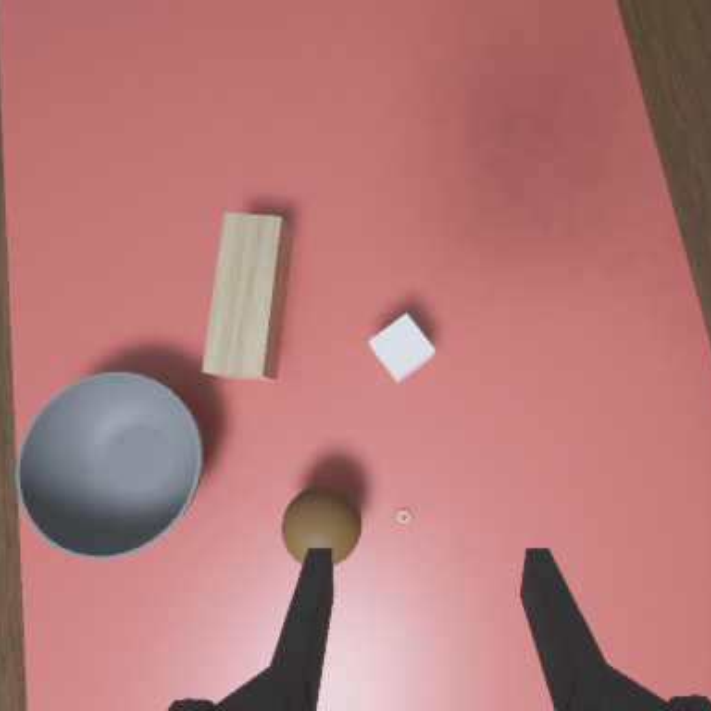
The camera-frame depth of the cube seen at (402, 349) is 40.0cm.
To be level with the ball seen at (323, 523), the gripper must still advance 19.0cm.
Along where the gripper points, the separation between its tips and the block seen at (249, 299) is 29.7cm.
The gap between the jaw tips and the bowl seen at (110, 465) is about 40.4cm.
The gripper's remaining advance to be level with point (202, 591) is 21.5cm.
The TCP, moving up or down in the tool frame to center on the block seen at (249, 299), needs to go 1.0cm up.
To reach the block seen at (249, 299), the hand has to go left.
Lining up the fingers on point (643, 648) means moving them 20.7cm right and 28.1cm down.
